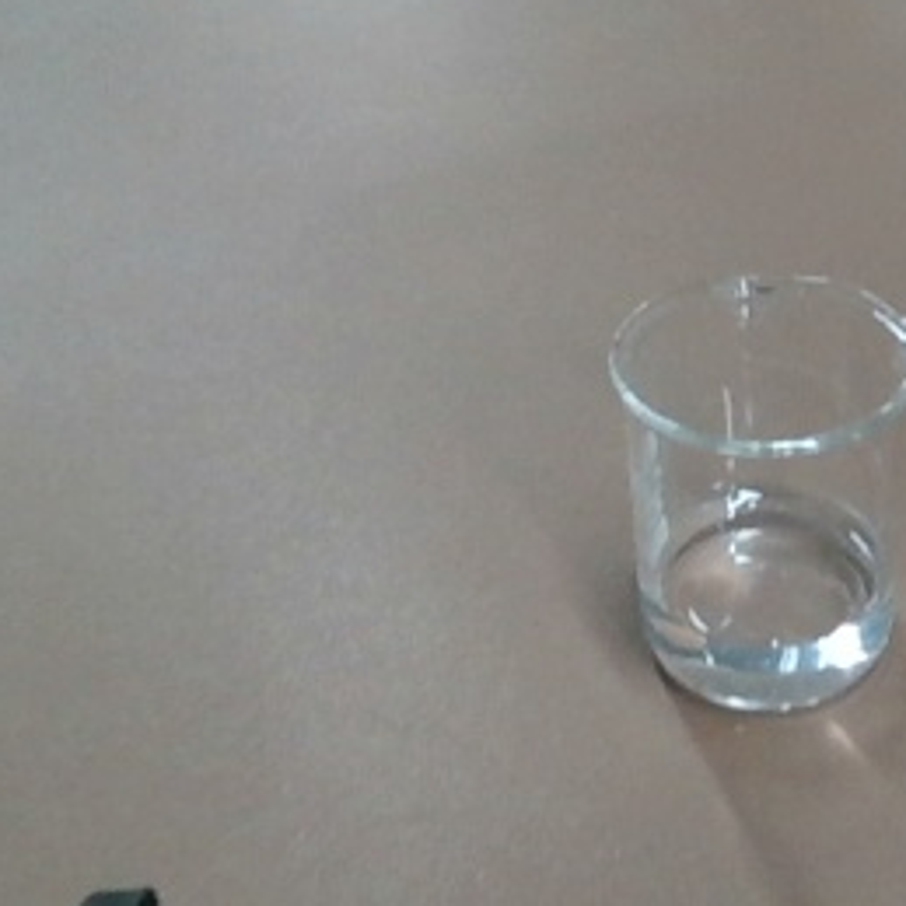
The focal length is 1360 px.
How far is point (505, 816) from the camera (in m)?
0.214
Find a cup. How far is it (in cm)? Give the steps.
Position in the image: (764, 491)
Opposite edges: (767, 278), (767, 711)
Size in the image = 711 - 278 = 433 px
Real size ≈ 7.5 cm
Distance from the camera = focal length * real size / size in the image = 1360 * 7.5 / 433 = 23.6 cm
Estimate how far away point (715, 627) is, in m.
0.233
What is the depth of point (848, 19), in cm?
46.6
